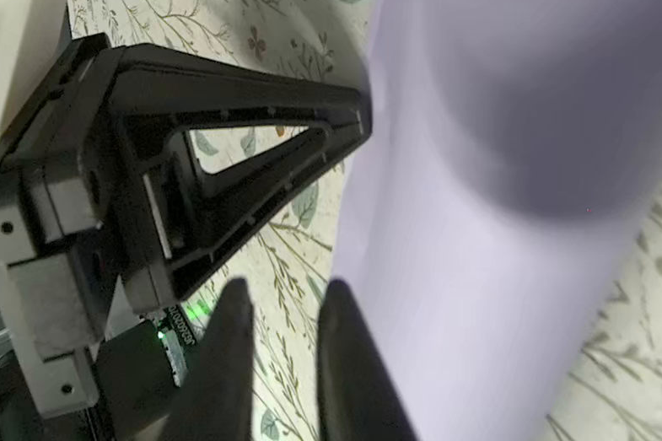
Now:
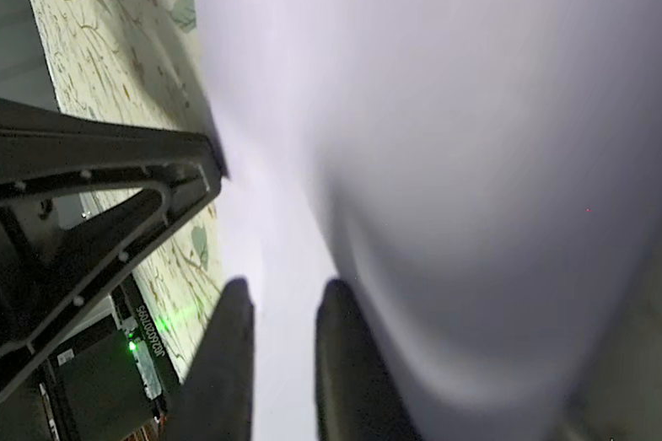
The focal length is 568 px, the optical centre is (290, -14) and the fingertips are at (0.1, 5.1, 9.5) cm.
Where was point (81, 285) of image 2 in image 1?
[255, 208]
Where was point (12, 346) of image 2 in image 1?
[199, 253]
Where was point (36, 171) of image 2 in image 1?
[236, 103]
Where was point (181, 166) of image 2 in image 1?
[345, 111]
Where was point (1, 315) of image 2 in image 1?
[188, 228]
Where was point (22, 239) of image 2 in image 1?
[194, 173]
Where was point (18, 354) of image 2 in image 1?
[201, 262]
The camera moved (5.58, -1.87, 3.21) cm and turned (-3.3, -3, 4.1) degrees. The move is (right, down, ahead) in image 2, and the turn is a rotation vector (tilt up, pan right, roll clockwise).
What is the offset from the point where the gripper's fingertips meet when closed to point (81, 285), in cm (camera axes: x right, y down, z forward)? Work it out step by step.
Match in image 1: (255, 208)
Lens distortion: small
Without the rotation = (255, 208) rotated by (3.3, 3, -4.1) degrees = (300, 172)
Parallax in x = 300 - 81 = 219 px
Pixels from centre = 300 - 290 = 10 px
Depth = (focal length * move right - pixels from centre * move ahead) / parallax = (568 * 5.58 - 10 * 3.21) / 219 = (3169.44 - 32.1) / 219 = 3137.34 / 219 = 14.3 cm
Right of the camera: about -5.3 cm
Down from the camera: about 7.0 cm
From the fingertips = (right, down, depth) - fingertips = (-5.3, 7.0, 14.3) - (0.1, 5.1, 9.5) = (-5.4, 1.9, 4.8) cm
Between the fingers? no
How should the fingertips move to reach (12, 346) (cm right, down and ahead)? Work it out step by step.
Match in image 1: (199, 253)
Lens distortion: small
Without the rotation = (199, 253) rotated by (3.3, 3, -4.1) degrees = (249, 217)
Parallax in x = 249 - 12 = 237 px
Pixels from centre = 249 - 290 = -41 px
Depth = (focal length * move right - pixels from centre * move ahead) / parallax = (568 * 5.58 - (-41) * 3.21) / 237 = (3169.44 - (-131.61)) / 237 = 3301.05 / 237 = 13.9 cm
Right of the camera: about -6.8 cm
Down from the camera: about 8.2 cm
From the fingertips = (right, down, depth) - fingertips = (-6.8, 8.2, 13.9) - (0.1, 5.1, 9.5) = (-6.9, 3.1, 4.4) cm
Between the fingers? no
